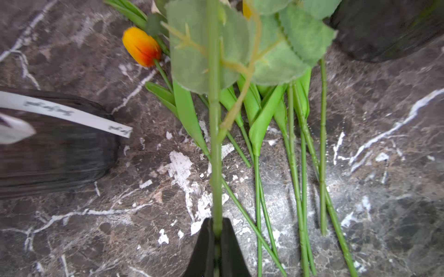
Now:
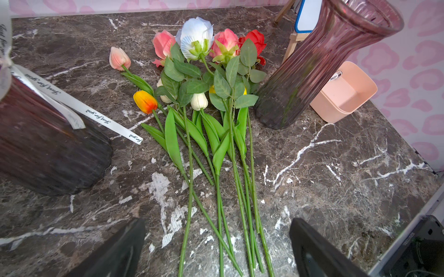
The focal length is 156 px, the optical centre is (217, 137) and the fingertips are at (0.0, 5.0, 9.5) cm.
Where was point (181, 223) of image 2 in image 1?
[210, 212]
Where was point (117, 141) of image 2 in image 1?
[122, 113]
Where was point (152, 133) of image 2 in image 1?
[160, 98]
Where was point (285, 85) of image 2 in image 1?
out of view
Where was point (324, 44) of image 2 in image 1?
out of view
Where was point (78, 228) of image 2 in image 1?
[109, 210]
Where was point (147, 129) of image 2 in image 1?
[153, 91]
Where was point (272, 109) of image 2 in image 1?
[379, 23]
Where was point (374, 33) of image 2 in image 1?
out of view
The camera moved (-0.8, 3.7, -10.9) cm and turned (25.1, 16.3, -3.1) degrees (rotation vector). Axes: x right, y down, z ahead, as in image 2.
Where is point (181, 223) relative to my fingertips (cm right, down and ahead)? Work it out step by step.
Match in image 1: (210, 212)
Lens distortion: small
Without the rotation = (210, 212) rotated by (-25.1, -16.3, 3.1) degrees = (140, 339)
Shift in y = 339 - 223 = 116 px
Pixels from centre = 339 - 137 = 202 px
Depth = (focal length * move down - pixels from centre * move ahead) / shift = (156 * 3.7 - 202 * (-10.9)) / 116 = (577.2 - (-2201.8)) / 116 = 2779 / 116 = 24.0 cm
Right of the camera: about -5.5 cm
Down from the camera: about 12.5 cm
From the fingertips = (right, down, depth) - fingertips = (-5.5, 12.5, 24.0) - (0.0, 5.0, 9.5) = (-5.5, 7.5, 14.5) cm
If I closed now, would that point be between the fingertips? no
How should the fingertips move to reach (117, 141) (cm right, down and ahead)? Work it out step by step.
Match in image 1: (122, 113)
Lens distortion: small
Without the rotation = (122, 113) rotated by (-25.1, -16.3, 3.1) degrees = (42, 178)
Shift in x = 42 - 117 = -75 px
Pixels from centre = 42 - 217 = -175 px
Depth = (focal length * move right - pixels from centre * move ahead) / shift = (156 * (-0.8) - (-175) * (-10.9)) / (-75) = (-124.8 - 1907.5) / (-75) = -2032.3 / (-75) = 27.1 cm
Right of the camera = (x - centre x) * depth / focal length = (117 - 217) * 27.1 / 156 = -17.4 cm
Down from the camera = (y - centre y) * depth / focal length = (141 - 137) * 27.1 / 156 = 0.7 cm
From the fingertips = (right, down, depth) - fingertips = (-17.4, 0.7, 27.1) - (0.0, 5.0, 9.5) = (-17.4, -4.3, 17.6) cm
If I closed now, would that point be between the fingertips? no
